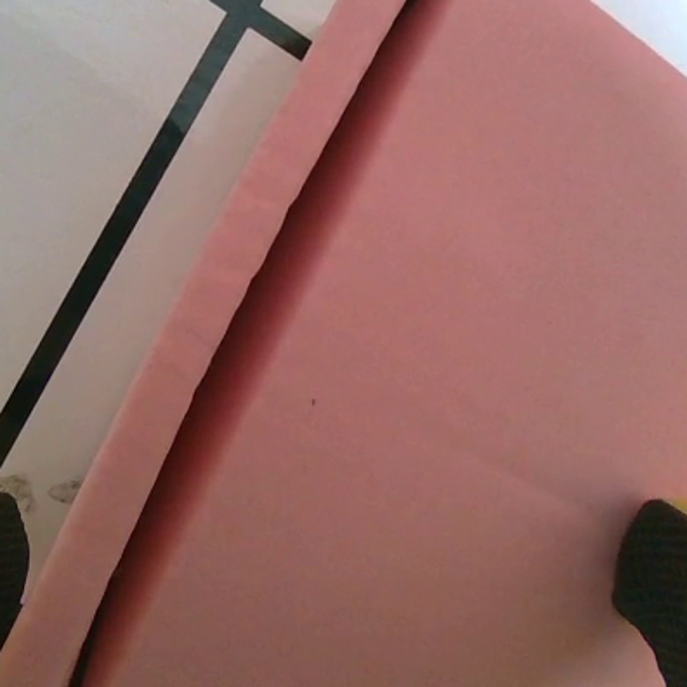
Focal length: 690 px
**In its own camera frame, must the tool tip rise or drop to point straight at the pink sheet at (549, 300)?**
up

**Along the line the hand is pointing, how far ahead of the fingertips does the pink sheet at (549, 300) lie?**
24mm

**Looking at the gripper, is the pink sheet at (549, 300) off to its left or its right?**
right

